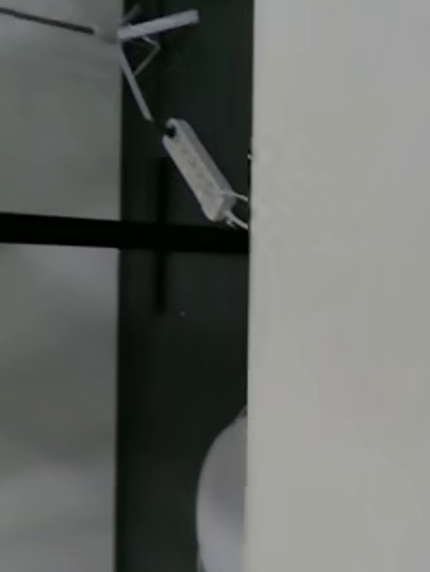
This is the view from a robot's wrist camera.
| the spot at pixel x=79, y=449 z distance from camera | 194.1 centimeters |
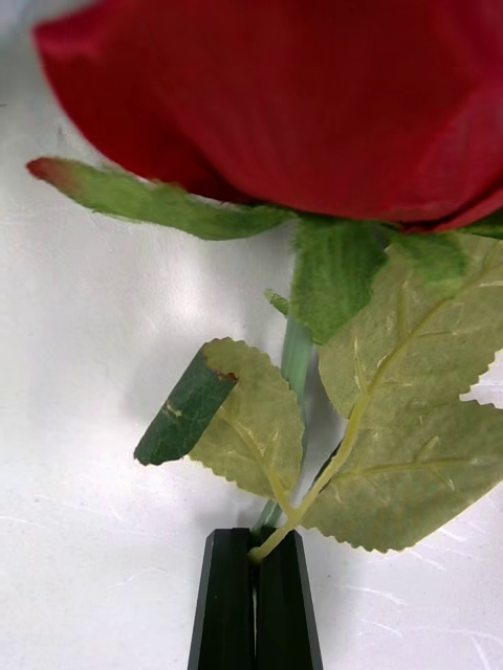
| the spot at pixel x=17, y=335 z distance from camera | 9.4 centimeters |
